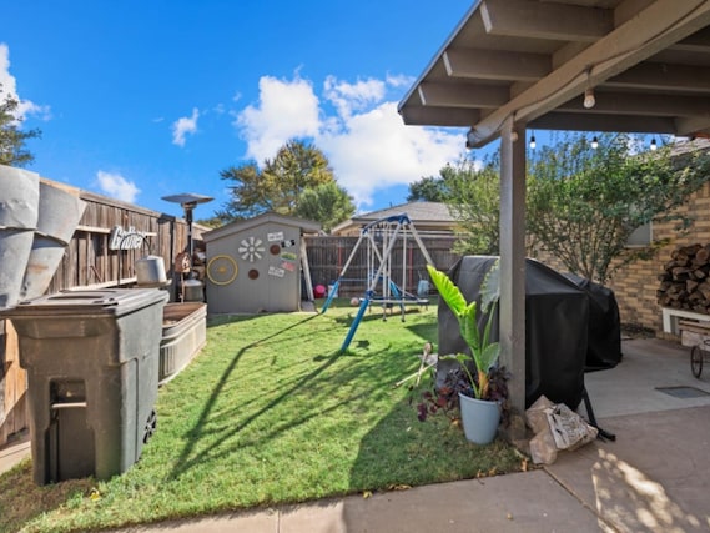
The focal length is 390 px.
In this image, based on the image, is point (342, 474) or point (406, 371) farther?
point (406, 371)

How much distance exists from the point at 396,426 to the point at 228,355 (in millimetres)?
3219

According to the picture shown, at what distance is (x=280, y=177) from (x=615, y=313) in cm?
2757

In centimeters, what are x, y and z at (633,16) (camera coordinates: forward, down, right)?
(215, -139, 155)

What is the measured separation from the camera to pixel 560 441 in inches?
112

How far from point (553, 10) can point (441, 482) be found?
3.01m

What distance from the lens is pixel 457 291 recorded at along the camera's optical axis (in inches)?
127

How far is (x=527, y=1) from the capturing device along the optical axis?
2.21 m

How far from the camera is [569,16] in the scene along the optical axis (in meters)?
2.27

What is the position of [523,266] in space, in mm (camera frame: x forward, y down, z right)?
(3115, 1, 1352)

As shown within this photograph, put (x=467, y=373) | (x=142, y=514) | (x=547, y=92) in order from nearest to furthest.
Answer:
(x=142, y=514) < (x=547, y=92) < (x=467, y=373)

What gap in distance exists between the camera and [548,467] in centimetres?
275

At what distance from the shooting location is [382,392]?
422 cm

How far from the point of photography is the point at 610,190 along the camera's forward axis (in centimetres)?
580

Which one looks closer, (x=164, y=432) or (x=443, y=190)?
(x=164, y=432)

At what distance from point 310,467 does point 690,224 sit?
6.40m

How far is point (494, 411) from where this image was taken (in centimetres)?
300

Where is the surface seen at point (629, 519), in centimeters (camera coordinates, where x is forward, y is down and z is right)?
(220, 144, 156)

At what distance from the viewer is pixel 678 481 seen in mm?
2538

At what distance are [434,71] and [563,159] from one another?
4.54 metres

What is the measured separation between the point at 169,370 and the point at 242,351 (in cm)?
148

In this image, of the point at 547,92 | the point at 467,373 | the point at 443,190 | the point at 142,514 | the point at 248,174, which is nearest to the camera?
the point at 142,514

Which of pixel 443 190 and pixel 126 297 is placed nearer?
pixel 126 297
